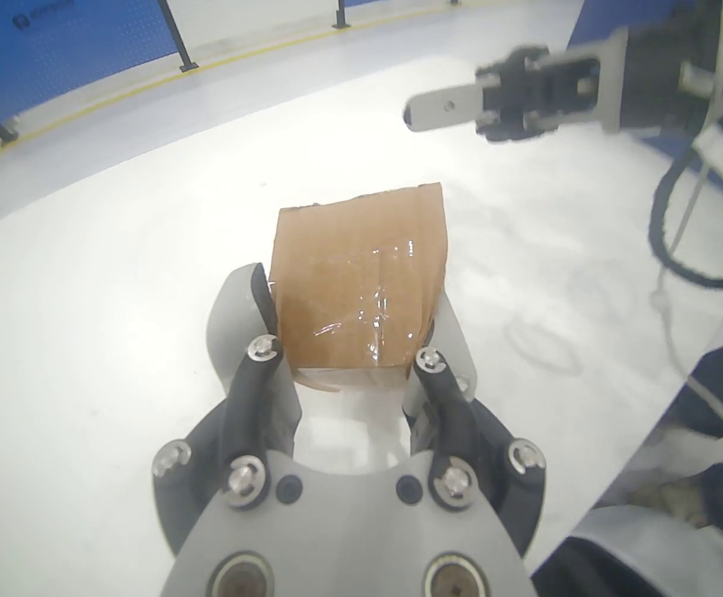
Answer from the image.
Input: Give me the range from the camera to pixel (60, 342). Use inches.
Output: 9.3 inches, roughly.
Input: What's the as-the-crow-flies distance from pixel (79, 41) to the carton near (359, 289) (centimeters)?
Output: Looks like 300.2 centimeters.
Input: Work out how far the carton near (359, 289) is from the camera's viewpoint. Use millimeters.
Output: It's 123 millimeters away.
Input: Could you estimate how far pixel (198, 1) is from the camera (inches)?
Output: 71.2 inches.
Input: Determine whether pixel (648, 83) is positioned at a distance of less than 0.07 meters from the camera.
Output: No.
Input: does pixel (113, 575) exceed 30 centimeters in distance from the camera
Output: No.
